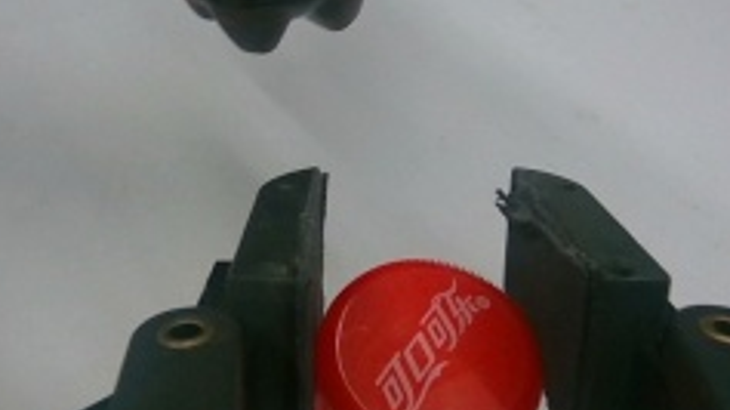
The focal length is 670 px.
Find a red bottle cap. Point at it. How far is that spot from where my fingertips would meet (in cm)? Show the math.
Where the fingertips would meet: pixel (409, 223), depth ≈ 11.2 cm
Red bottle cap: pixel (429, 377), depth ≈ 8.0 cm
Ahead = object depth − fingertip depth = 8.0 − 11.2 = -3.2 cm
Right of the fingertips ≈ 0.0 cm
Down from the fingertips ≈ 1.7 cm
Straight-line distance = √(ahead² + right² + down²) = √((-3.2)² + 0.0² + 1.7²) = 3.6 cm
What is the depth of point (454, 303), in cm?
8.6
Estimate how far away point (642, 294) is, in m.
0.073
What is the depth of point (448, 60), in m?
0.319
